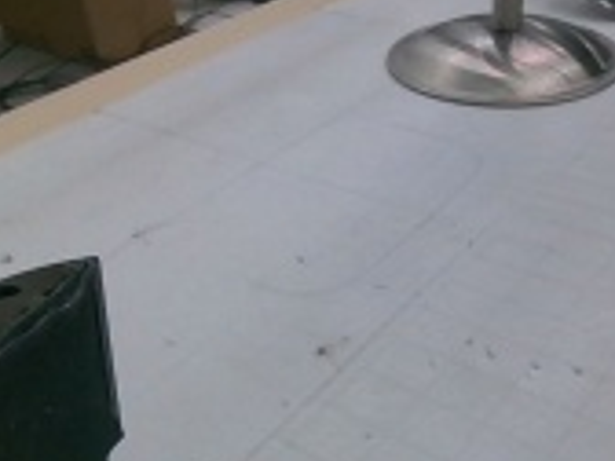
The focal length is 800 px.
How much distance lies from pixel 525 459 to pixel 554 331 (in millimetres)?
61

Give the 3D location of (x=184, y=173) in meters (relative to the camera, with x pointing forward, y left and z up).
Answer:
(0.407, 0.059, 0.028)

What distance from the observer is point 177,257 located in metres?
0.345

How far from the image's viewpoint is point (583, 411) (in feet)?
0.809

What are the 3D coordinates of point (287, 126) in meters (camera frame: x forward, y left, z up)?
(0.441, 0.009, 0.057)

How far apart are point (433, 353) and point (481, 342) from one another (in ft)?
0.059

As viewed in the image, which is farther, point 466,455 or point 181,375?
point 181,375

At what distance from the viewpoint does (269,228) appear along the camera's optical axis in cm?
35.8

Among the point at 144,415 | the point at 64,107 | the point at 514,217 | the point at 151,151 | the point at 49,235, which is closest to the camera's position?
the point at 144,415

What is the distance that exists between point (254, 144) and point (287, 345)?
0.164 meters

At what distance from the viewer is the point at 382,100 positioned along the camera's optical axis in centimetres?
46.1

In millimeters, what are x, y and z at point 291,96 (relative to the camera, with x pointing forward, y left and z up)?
(475, 8, 78)

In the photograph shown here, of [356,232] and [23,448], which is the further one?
[356,232]

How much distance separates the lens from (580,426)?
0.242m

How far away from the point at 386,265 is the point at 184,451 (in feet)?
0.377

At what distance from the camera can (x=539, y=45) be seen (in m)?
0.492

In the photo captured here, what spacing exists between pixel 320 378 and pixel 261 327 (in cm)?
3.7

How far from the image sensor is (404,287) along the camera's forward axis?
0.312 m

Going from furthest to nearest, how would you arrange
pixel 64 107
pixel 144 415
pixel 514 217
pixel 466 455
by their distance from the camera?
pixel 64 107 > pixel 514 217 > pixel 144 415 > pixel 466 455

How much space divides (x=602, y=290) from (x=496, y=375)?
0.063 metres

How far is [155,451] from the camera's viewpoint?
0.837 ft

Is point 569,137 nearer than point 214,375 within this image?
No

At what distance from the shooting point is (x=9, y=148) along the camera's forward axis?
45.3cm
